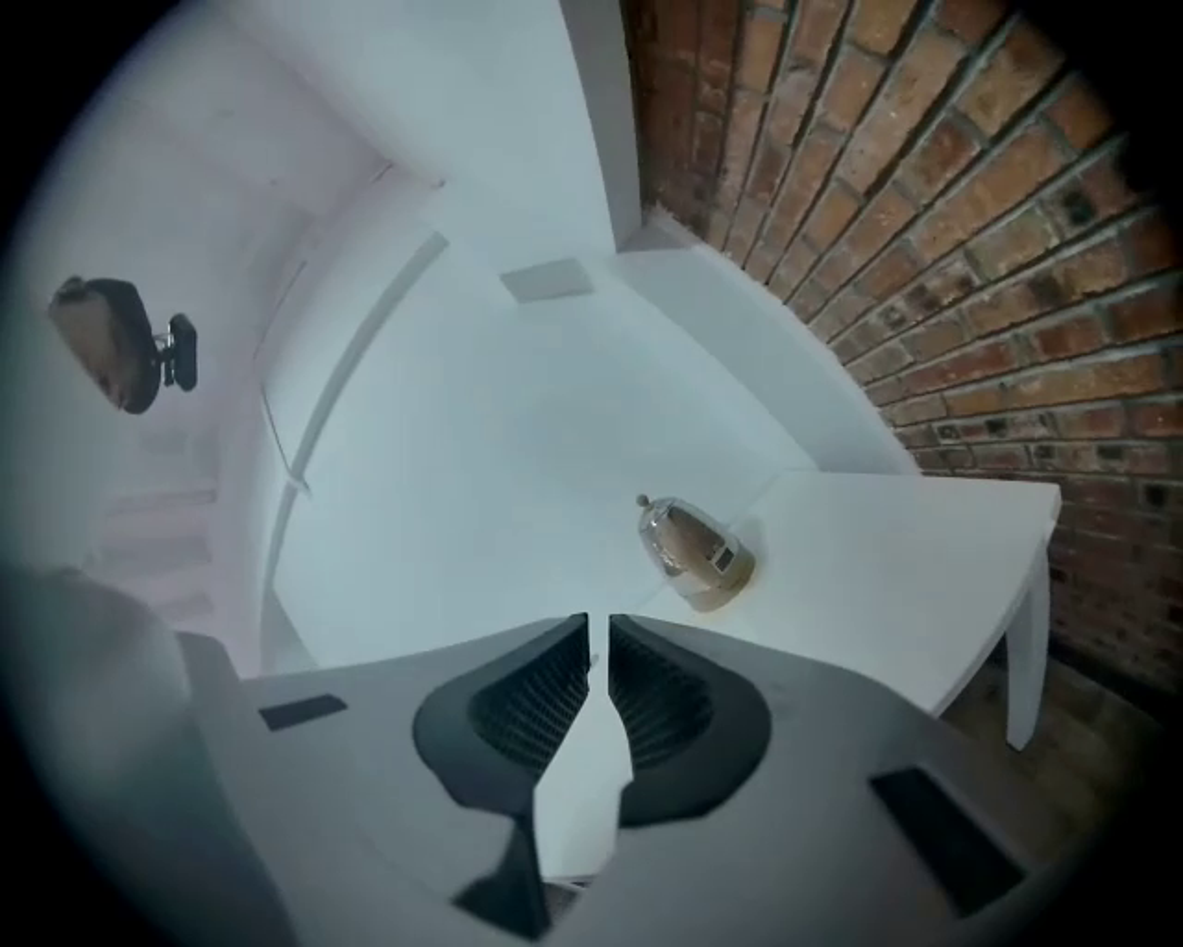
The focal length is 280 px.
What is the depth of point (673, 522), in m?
0.46
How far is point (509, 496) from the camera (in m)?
0.77
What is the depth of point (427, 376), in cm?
81.6
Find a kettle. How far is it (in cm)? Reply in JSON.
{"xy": [695, 550], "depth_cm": 43.3}
